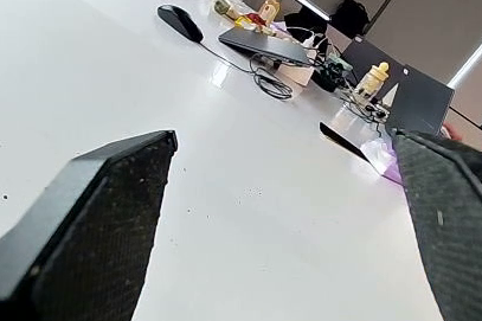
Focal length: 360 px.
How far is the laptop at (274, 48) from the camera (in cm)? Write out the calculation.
Actual span ≈ 23.6 cm
Edges: (221, 34), (308, 58)
Span in pixels = √((308 − 221)² + (58 − 34)²) = 90 px
Depth = focal length × actual span ÷ span in pixels = 360 × 23.6 ÷ 90 = 94.4 cm
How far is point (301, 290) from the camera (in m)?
0.278
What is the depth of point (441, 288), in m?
0.074
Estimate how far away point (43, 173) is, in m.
0.225
